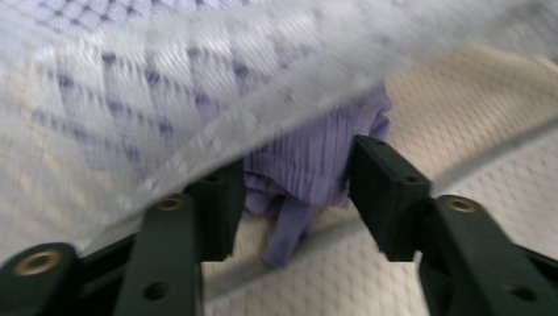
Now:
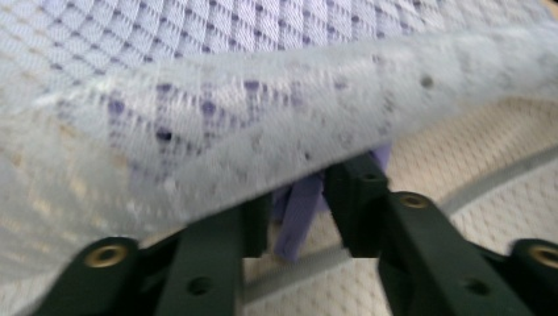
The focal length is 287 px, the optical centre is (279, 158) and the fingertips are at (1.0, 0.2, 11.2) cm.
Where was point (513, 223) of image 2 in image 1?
[501, 199]
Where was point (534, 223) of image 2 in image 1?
[521, 198]
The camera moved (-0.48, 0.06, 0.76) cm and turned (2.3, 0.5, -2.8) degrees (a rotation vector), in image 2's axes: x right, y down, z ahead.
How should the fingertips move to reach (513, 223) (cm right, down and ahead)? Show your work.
Match in image 1: (501, 199)
Lens distortion: small
With the camera's turn undone = (501, 199) rotated by (-2.3, -0.5, 2.8) degrees = (496, 221)
Disparity in x = 496 − 513 = -17 px
Pixels from centre = 496 − 279 = 217 px
Depth = (focal length × move right − pixels from centre × move ahead) ÷ disparity = (287 × (-0.48) − 217 × 0.76) ÷ (-17) = (-137.76 − 164.92) ÷ (-17) = -302.68 ÷ (-17) = 17.8 cm
Right of the camera ≈ 14.8 cm
Down from the camera ≈ 4.1 cm
Offset = (right, down, depth) − fingertips = (14.8, 4.1, 17.8) − (1.0, 0.2, 11.2) = (13.8, 3.9, 6.6) cm
If I closed now, would that point be between the fingertips? no
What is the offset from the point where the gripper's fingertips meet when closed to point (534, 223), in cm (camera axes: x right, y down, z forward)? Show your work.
Match in image 1: (521, 198)
Lens distortion: small
With the camera's turn undone = (521, 198) rotated by (-2.3, -0.5, 2.8) degrees = (516, 221)
Disparity in x = 516 − 534 = -18 px
Pixels from centre = 516 − 279 = 237 px
Depth = (focal length × move right − pixels from centre × move ahead) ÷ disparity = (287 × (-0.48) − 237 × 0.76) ÷ (-18) = (-137.76 − 180.12) ÷ (-18) = -317.88 ÷ (-18) = 17.7 cm
Right of the camera ≈ 16.0 cm
Down from the camera ≈ 4.1 cm
Offset = (right, down, depth) − fingertips = (16.0, 4.1, 17.7) − (1.0, 0.2, 11.2) = (15.0, 3.9, 6.5) cm
If I closed now, would that point be between the fingertips? no
